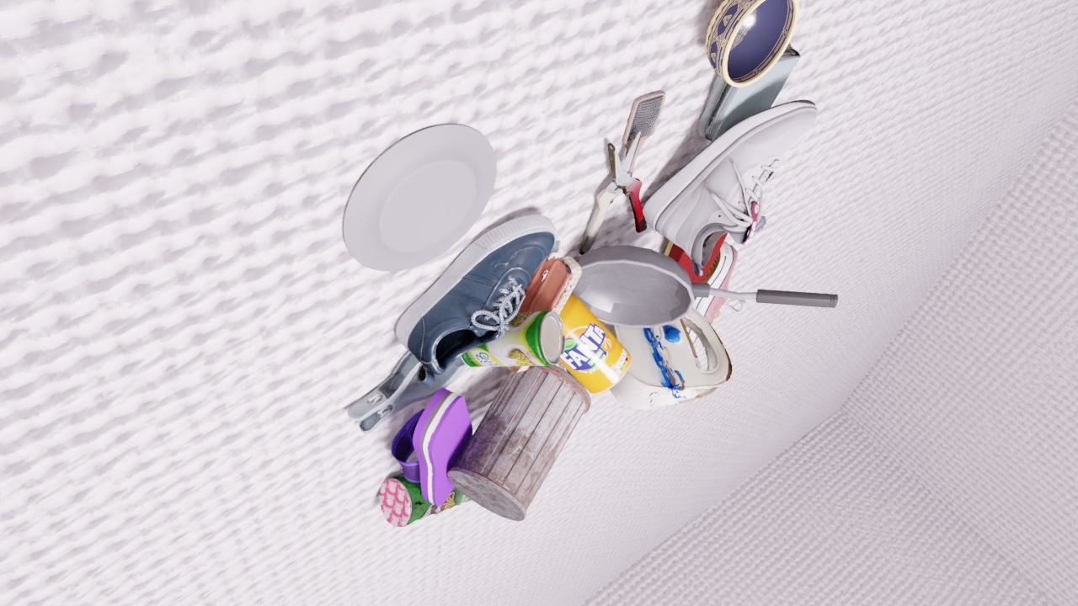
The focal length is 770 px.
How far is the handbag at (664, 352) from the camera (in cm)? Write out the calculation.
Edges: (622, 377), (730, 377)
Actual size across the view: about 16.2 cm
Size in pixels = 730 - 622 = 108 px
Depth = focal length * actual size / size in pixels = 770 * 16.2 / 108 = 115.5 cm
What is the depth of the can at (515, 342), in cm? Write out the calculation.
Edges: (462, 354), (563, 349)
Actual size across the view: about 12.5 cm
Size in pixels = sqrt((563 - 462)^2 + (354 - 349)^2) = 101 px
Depth = focal length * actual size / size in pixels = 770 * 12.5 / 101 = 95.3 cm
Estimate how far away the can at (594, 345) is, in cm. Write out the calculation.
Edges: (558, 313), (621, 377)
Actual size across the view: about 12.4 cm
Size in pixels = sqrt((621 - 558)^2 + (377 - 313)^2) = 90 px
Depth = focal length * actual size / size in pixels = 770 * 12.4 / 90 = 106.1 cm
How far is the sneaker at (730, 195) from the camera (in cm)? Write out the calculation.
Edges: (666, 239), (817, 109)
Actual size across the view: about 25.9 cm
Size in pixels = sqrt((817 - 666)^2 + (239 - 109)^2) = 199 px
Depth = focal length * actual size / size in pixels = 770 * 25.9 / 199 = 100.2 cm
